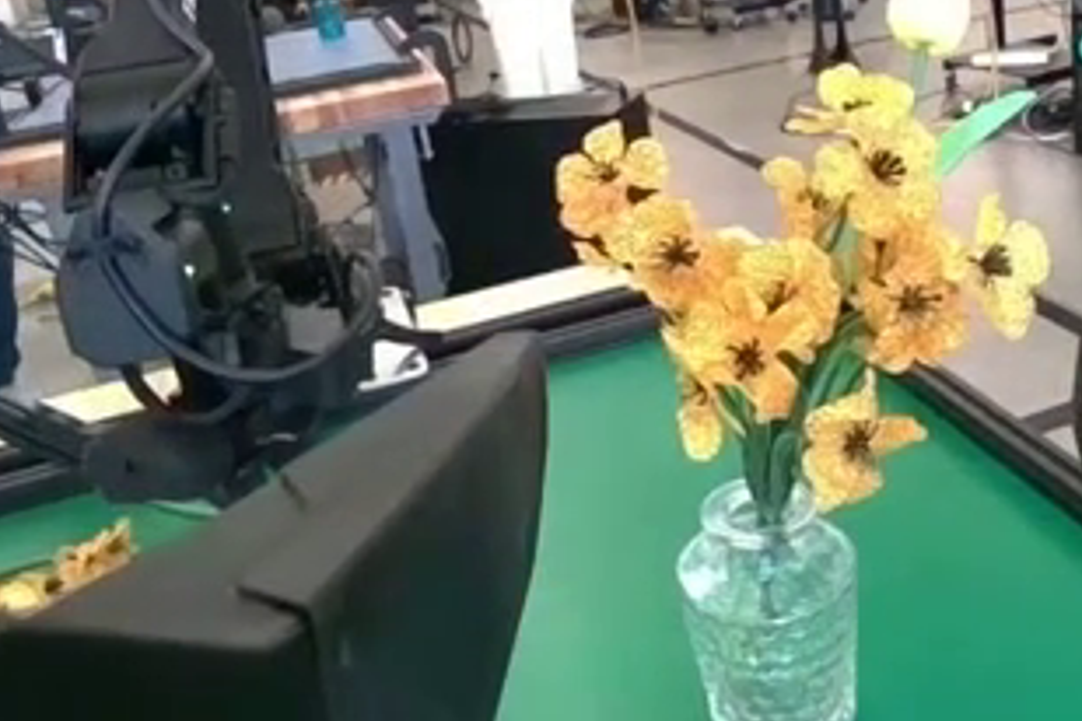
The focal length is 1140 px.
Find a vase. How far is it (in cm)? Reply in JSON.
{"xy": [772, 586], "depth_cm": 44.2}
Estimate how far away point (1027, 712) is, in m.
0.47
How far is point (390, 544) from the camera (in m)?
0.07
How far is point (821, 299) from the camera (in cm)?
32.1
